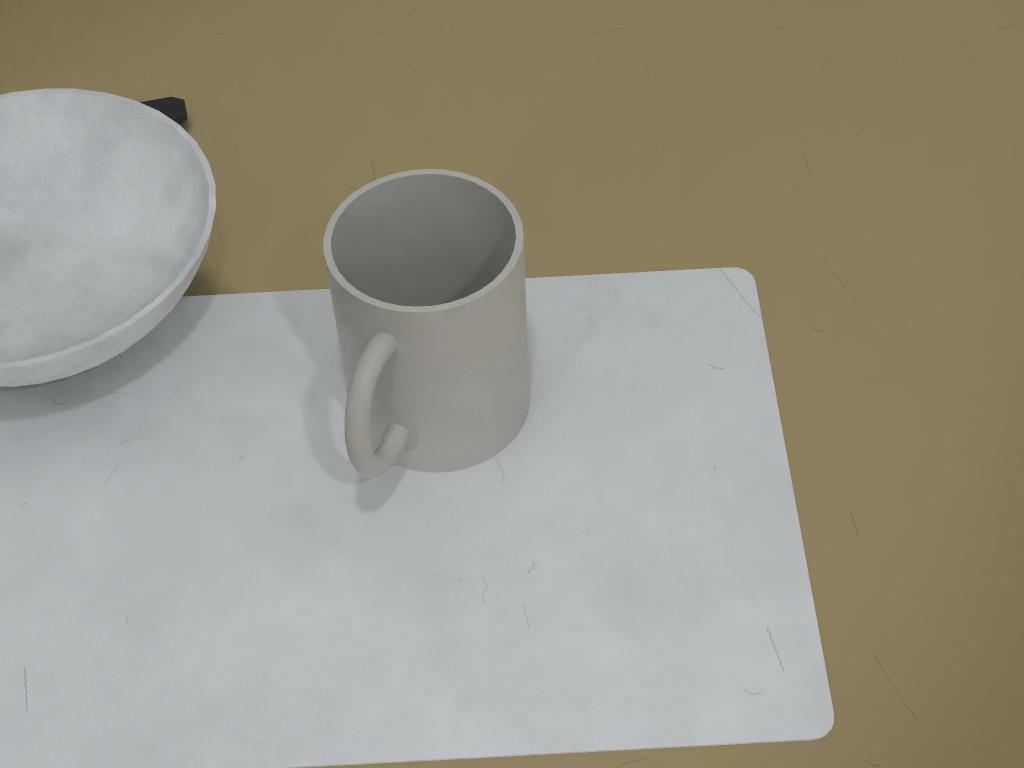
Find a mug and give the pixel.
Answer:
(436, 352)

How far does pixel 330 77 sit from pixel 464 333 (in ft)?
0.931

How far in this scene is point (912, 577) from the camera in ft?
2.253

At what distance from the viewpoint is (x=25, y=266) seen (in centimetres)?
80.8

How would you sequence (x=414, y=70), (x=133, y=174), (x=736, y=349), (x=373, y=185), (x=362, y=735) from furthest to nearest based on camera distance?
(x=414, y=70) → (x=133, y=174) → (x=736, y=349) → (x=373, y=185) → (x=362, y=735)

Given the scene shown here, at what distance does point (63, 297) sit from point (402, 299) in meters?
0.167

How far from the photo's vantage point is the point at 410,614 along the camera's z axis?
68.2 centimetres

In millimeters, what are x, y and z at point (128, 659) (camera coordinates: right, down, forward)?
(-152, 109, 674)

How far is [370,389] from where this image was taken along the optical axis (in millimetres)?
651

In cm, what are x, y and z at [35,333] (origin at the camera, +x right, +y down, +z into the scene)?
(-21.9, -2.3, 78.1)

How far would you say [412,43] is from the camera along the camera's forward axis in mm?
912

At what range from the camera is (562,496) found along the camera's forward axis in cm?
71.7

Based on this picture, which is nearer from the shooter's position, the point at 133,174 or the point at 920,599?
the point at 920,599

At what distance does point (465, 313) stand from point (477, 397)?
0.052 meters

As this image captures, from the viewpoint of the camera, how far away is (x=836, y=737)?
0.643 metres

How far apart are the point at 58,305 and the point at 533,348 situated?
0.223 metres

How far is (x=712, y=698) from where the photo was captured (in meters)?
0.654

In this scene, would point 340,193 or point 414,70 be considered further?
point 414,70
